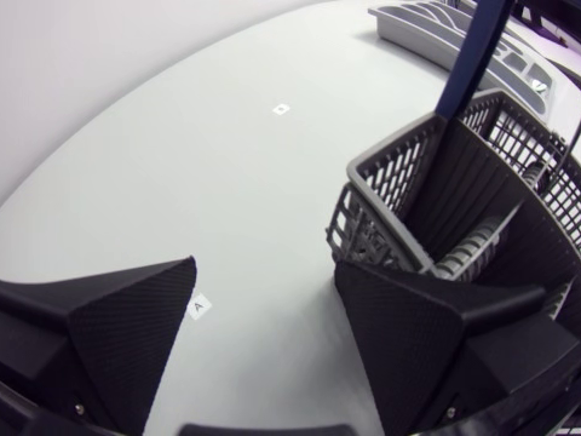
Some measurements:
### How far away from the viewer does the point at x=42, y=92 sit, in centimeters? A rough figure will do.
25

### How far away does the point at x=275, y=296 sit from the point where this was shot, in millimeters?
197

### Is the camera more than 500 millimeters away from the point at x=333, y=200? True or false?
false

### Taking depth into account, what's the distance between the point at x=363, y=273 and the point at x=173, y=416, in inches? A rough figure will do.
7

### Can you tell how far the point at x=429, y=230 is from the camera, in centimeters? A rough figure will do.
17

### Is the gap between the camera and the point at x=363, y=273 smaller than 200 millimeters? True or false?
true

